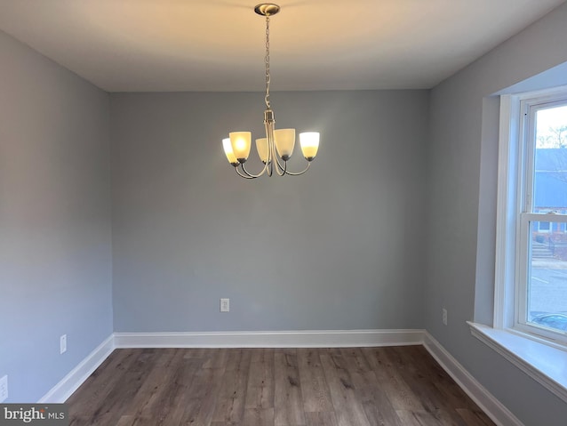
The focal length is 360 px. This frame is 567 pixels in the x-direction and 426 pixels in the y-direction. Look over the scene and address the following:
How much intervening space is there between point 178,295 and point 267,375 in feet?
3.61

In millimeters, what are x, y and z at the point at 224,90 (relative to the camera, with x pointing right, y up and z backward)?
(-521, 1080, -3130)

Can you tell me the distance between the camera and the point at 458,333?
2.68 meters

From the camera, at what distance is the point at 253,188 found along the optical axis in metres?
3.23

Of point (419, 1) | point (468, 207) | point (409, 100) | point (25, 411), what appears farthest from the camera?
point (409, 100)

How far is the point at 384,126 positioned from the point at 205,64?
164 centimetres

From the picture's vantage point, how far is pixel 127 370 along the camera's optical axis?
2.87 meters

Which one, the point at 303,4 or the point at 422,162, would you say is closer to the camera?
the point at 303,4

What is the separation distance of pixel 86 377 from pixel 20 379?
751 mm

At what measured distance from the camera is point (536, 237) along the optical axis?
2225 millimetres

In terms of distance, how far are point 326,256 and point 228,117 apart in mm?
1536

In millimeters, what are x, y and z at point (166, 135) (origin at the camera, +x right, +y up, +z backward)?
(-1047, 692, -3183)

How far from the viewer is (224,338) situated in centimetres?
328

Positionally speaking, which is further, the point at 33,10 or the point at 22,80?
the point at 22,80

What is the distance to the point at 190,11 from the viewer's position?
1.74m

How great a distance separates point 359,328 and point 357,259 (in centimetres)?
65

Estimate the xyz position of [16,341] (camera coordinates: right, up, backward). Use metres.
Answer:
(-1.53, -0.73, -2.04)

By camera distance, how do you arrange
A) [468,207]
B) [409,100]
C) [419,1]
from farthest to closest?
[409,100]
[468,207]
[419,1]

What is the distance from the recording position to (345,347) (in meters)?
3.27

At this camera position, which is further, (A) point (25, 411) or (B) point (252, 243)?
(B) point (252, 243)

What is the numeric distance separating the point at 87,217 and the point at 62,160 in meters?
0.53

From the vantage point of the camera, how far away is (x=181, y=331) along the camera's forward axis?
328cm

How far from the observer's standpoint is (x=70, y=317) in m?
2.58
